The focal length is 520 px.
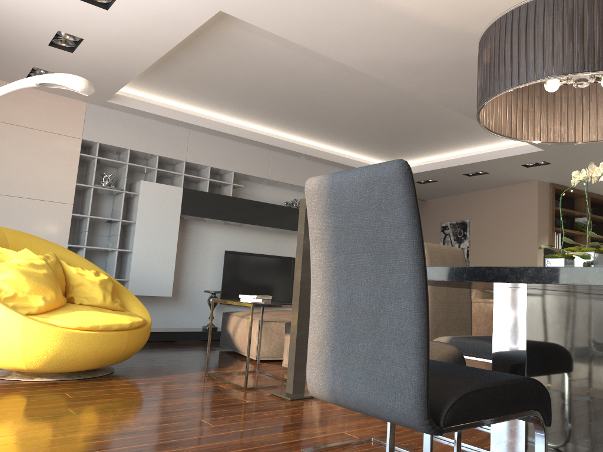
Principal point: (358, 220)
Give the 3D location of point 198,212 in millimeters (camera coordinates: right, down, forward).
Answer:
(-1931, -98, 6238)

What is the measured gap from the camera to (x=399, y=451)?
88.7 inches

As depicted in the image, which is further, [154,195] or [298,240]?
[154,195]

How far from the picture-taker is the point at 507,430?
5.19 ft

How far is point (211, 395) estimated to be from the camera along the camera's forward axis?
3151 mm

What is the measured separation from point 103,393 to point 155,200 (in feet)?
10.6

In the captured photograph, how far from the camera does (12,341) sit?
2995 mm

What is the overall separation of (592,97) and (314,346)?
1344mm

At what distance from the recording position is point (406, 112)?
19.0 ft

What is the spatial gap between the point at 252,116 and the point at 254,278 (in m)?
2.17

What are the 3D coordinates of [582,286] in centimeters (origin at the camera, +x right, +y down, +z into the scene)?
(51, 15, 117)

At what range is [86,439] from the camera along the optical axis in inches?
85.5

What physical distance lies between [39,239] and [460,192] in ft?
21.6

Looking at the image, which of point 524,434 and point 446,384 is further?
point 524,434

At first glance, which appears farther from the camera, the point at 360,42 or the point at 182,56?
the point at 182,56

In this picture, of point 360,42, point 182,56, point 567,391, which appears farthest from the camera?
point 182,56

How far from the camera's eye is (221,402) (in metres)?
3.00

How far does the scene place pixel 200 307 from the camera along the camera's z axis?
21.6 feet

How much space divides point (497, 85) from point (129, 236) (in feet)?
16.7

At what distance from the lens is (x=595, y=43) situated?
1666 millimetres

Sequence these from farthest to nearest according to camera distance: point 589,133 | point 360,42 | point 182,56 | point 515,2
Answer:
point 182,56, point 360,42, point 515,2, point 589,133

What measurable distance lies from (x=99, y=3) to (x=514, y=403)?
369 cm

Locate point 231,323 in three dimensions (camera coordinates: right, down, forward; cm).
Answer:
(-127, 103, 518)
